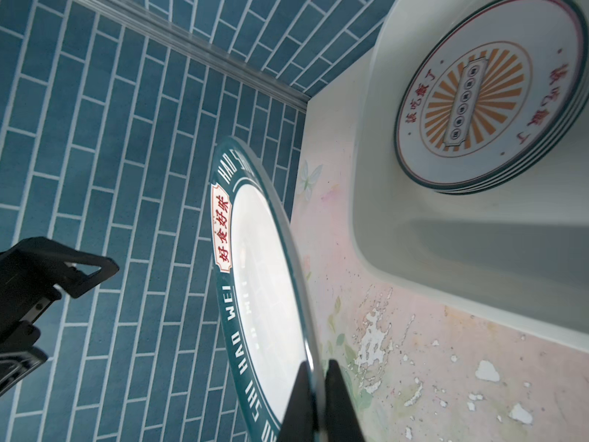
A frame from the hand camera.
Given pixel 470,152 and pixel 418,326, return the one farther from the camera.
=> pixel 418,326
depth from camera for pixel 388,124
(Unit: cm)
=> 32.7
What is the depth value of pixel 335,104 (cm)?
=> 55.7
